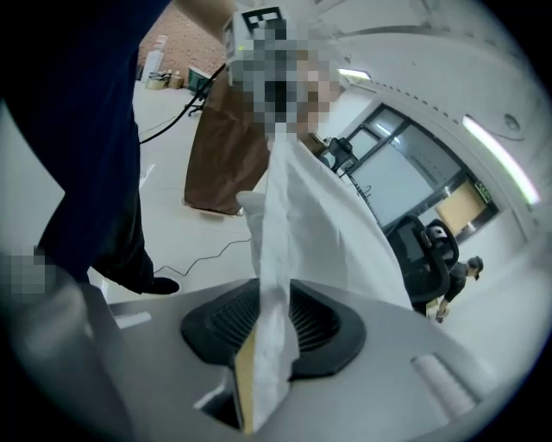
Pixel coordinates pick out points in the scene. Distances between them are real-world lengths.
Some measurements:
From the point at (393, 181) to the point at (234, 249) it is 306.1 centimetres.
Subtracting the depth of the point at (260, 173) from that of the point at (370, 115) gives 180.0 centimetres.
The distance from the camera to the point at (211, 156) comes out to 54.3 centimetres.
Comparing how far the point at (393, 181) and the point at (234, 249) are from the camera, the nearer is the point at (234, 249).
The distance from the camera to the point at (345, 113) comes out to 281.6 centimetres.
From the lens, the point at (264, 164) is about 64.6 centimetres away.
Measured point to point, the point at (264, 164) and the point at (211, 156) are 26.2 centimetres apart.
